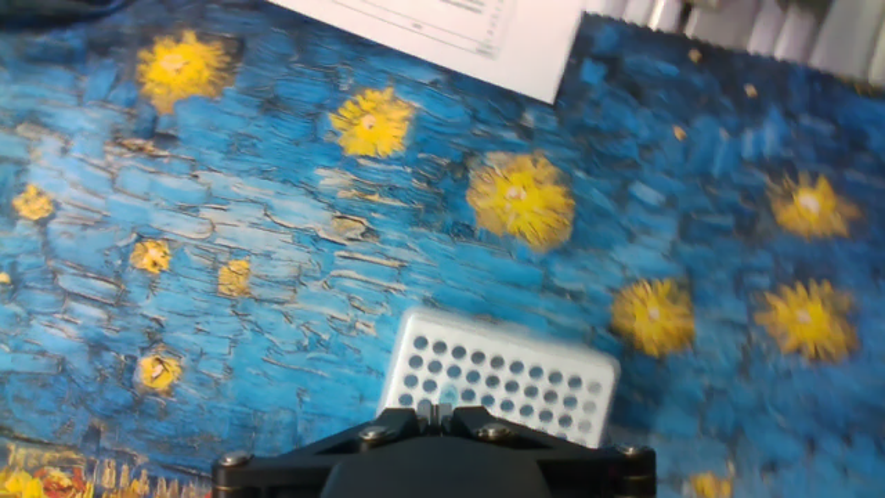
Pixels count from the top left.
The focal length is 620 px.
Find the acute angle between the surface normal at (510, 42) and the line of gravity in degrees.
around 3°
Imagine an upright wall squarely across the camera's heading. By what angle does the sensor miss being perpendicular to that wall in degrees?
around 1°
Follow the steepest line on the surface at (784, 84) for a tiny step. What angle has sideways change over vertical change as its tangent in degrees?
around 90°
